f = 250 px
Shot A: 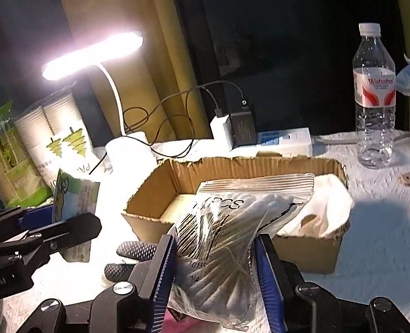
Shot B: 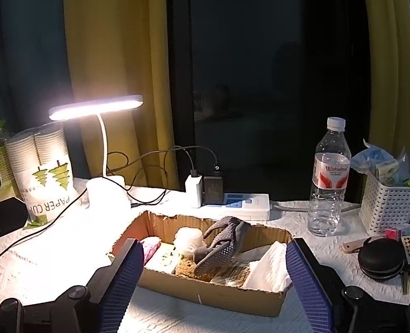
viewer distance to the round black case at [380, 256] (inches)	12.3
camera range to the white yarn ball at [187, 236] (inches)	15.0
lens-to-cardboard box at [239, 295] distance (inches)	11.0
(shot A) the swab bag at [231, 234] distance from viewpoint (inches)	4.5
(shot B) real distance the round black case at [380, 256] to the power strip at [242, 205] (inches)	11.8
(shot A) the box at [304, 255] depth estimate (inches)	8.5
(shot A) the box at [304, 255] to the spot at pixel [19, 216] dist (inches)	10.4
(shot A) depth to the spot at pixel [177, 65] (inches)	24.2
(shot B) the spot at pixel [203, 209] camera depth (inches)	20.8
